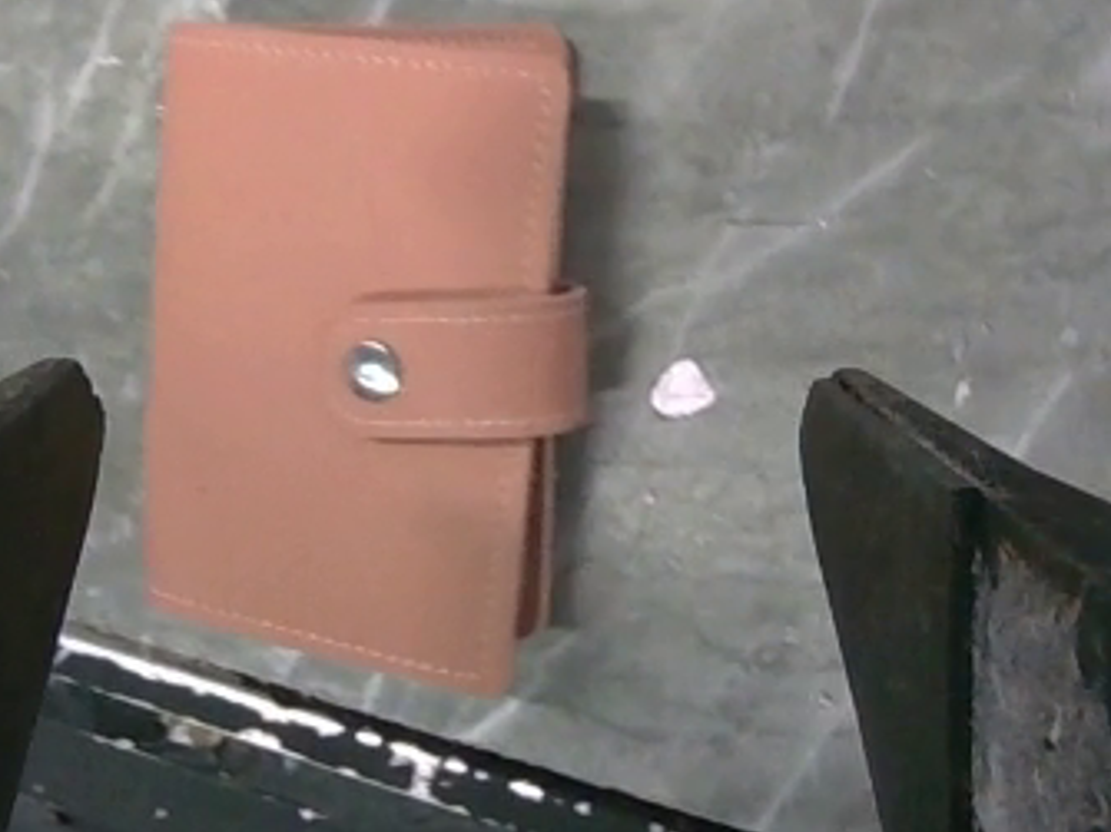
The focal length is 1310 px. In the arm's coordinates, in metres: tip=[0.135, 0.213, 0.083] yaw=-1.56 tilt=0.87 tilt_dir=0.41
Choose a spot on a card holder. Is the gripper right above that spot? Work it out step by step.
Card holder: at (366, 333)
Going straight down, the gripper lands at: (660, 306)
Offset right in the image ≈ -0.041 m
Offset up in the image ≈ -0.004 m
Image right, in the arm's axes = (cos(yaw), sin(yaw)) = (cos(-1.56), sin(-1.56)) = (0.011, -1.000)
Image up, in the arm's axes = (-sin(yaw), cos(yaw)) = (1.000, 0.011)
Move = offset right · image right + offset up · image up = -0.041 · (0.011, -1.000) + (-0.004) · (1.000, 0.011) = (-0.004, 0.041) m
New position = tip + move = (0.135, 0.213) + (-0.004, 0.041) = (0.131, 0.254) m
Length of the move = √((-0.004)² + 0.041²) = 0.041 m
Lined up (within 0.02 m)? 0.041 ≥ 0.02, so no
